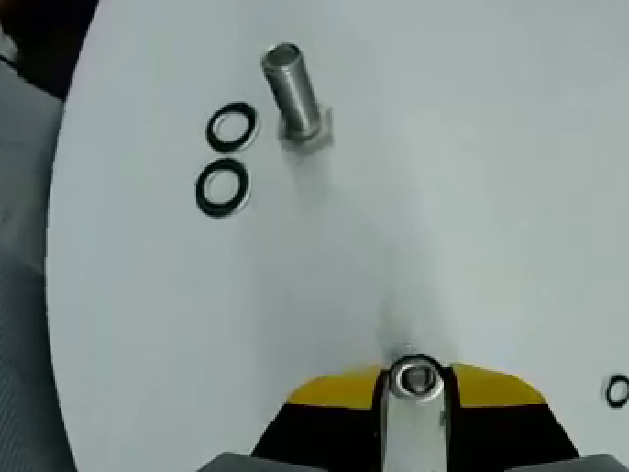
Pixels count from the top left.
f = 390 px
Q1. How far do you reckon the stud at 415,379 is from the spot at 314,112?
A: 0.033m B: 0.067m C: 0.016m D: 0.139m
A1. D

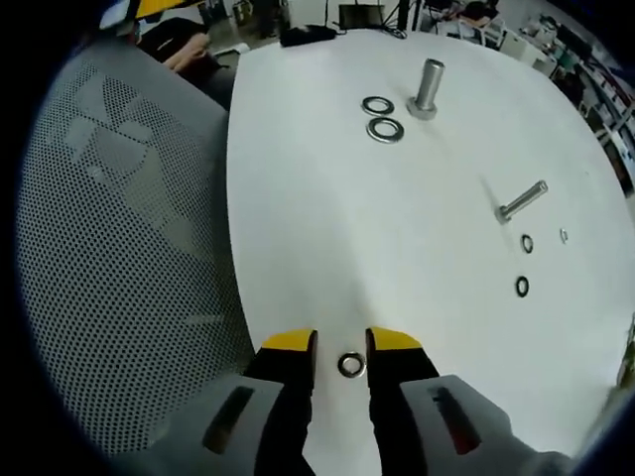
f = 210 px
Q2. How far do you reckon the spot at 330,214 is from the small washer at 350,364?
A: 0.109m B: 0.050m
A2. A

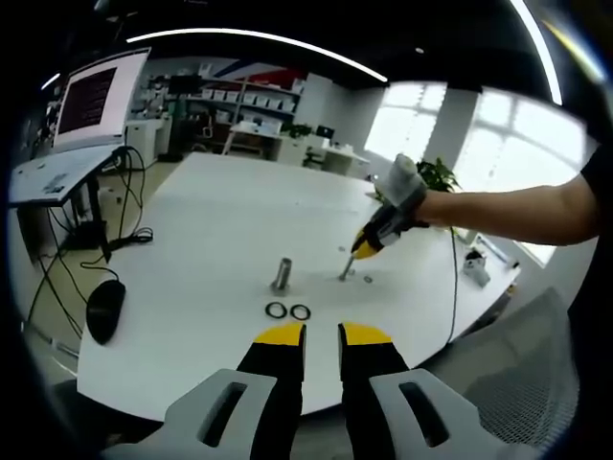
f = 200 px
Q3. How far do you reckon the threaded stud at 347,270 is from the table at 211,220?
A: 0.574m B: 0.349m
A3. B

